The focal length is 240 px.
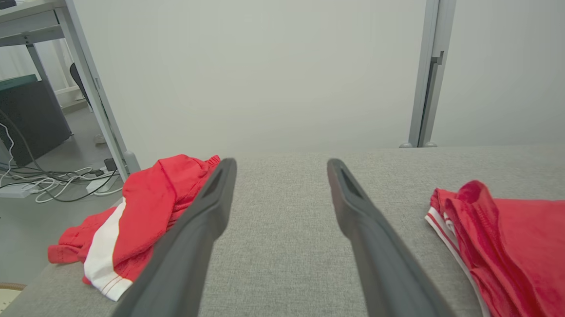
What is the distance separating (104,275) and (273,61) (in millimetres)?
596

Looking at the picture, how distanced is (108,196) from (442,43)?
138.2 cm

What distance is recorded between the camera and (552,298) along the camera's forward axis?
0.138m

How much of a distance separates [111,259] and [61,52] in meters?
3.587

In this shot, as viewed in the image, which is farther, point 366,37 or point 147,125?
point 147,125

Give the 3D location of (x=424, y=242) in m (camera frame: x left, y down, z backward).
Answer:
(-0.144, 0.086, -0.238)

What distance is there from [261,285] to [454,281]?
0.170 m

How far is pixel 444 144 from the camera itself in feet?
2.329

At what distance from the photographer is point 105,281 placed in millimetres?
233

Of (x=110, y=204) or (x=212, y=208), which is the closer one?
(x=212, y=208)

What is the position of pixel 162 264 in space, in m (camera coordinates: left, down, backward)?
(0.032, 0.028, -0.064)

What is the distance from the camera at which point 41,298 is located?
0.245 meters

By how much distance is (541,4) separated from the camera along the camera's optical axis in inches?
19.85

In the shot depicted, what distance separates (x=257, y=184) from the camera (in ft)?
1.224

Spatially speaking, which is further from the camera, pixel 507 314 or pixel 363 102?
pixel 363 102

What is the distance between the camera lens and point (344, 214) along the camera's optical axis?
8.0 centimetres

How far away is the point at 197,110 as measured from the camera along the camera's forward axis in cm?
76.8
